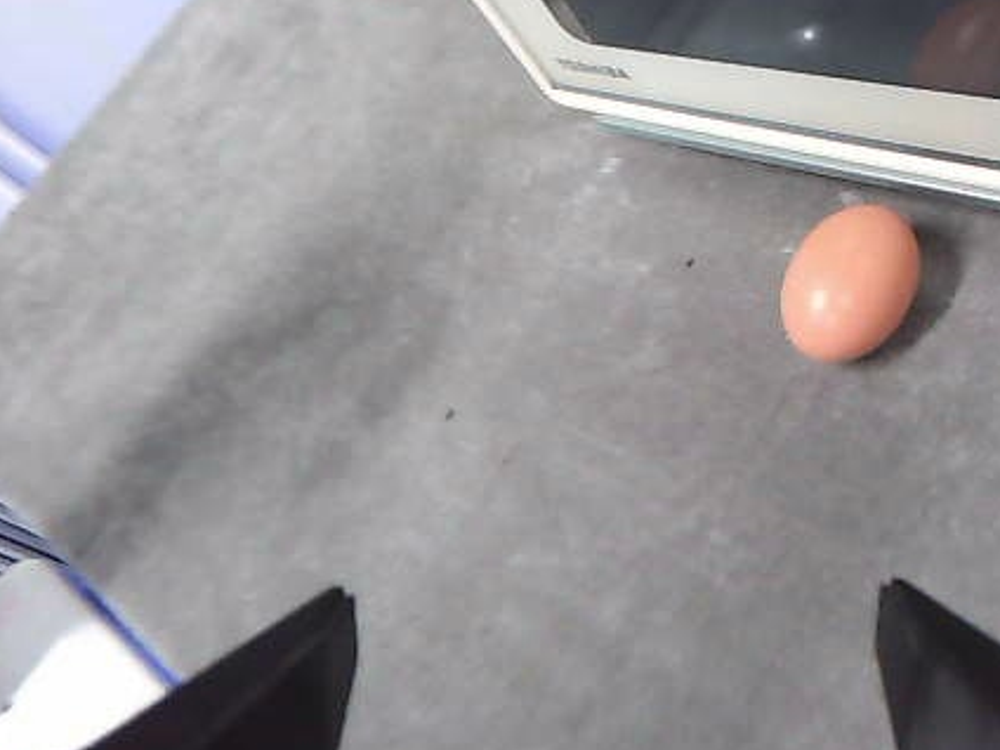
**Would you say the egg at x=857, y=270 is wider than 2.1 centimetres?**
yes

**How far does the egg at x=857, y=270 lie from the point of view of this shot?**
13.9 inches

